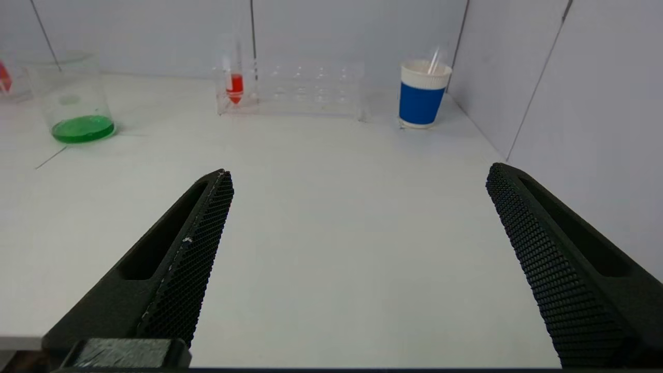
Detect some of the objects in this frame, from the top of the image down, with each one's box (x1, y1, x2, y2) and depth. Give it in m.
- clear beaker: [24, 52, 115, 143]; 0.407 m
- blue white paper cup: [399, 60, 452, 128]; 0.504 m

